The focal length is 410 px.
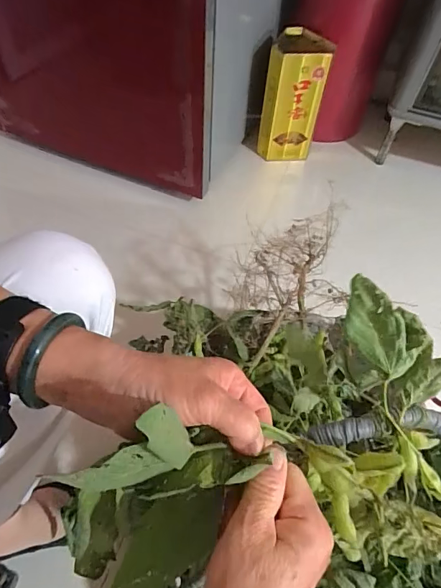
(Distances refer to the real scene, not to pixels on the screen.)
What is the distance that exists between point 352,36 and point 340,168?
315 mm

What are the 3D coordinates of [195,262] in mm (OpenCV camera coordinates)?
(-56, -69, 915)

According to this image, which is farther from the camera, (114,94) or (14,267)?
(114,94)

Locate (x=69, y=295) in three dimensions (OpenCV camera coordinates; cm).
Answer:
(-13.0, 0.2, 35.6)

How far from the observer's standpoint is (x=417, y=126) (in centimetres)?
105.6

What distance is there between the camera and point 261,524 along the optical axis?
0.739 feet

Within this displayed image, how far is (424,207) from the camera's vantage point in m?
1.119

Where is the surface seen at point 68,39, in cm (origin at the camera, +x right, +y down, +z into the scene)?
(-40.9, -68.3, 111.6)

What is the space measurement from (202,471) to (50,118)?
136.1 cm

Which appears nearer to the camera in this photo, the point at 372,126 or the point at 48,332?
the point at 48,332

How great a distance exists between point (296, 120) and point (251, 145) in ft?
0.468

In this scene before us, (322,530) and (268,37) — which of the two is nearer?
(322,530)

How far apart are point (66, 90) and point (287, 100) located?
0.680 metres

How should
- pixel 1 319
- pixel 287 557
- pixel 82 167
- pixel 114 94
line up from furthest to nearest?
pixel 114 94 > pixel 82 167 > pixel 1 319 > pixel 287 557

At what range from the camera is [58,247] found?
359mm

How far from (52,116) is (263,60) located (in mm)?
680

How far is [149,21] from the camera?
0.965m

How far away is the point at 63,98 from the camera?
4.152 ft

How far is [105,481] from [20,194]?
0.951 metres

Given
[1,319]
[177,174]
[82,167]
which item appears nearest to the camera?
[1,319]

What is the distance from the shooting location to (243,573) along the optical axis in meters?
0.208

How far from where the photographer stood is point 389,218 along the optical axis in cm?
113.2

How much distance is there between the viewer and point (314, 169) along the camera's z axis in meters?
1.158
